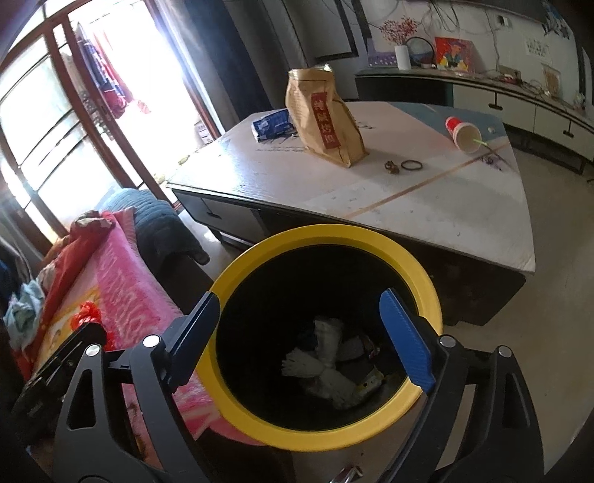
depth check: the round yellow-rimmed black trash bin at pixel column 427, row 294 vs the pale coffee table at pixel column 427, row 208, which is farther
That's the pale coffee table.
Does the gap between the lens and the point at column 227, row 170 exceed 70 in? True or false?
False
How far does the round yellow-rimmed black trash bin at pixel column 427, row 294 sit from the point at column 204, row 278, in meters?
I'd say 0.793 m.
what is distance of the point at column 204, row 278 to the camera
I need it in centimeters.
I'd say 81.7 cm.
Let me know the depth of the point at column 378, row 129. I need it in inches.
It's 24.5 in away.
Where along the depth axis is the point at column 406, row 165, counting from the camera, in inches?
About 18.4 in from the camera.
